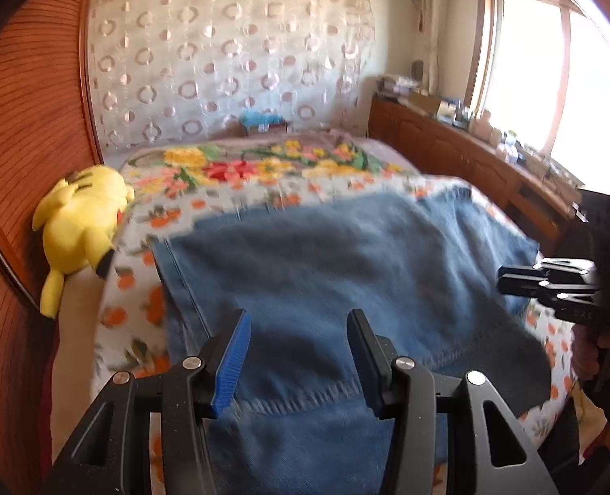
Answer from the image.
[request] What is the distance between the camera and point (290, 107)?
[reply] 1754 millimetres
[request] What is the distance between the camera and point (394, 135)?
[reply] 1783 millimetres
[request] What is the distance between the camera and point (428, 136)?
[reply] 1482 millimetres
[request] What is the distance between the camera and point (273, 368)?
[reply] 141 millimetres
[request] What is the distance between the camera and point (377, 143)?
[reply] 1410 millimetres
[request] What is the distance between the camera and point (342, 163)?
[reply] 1080 millimetres
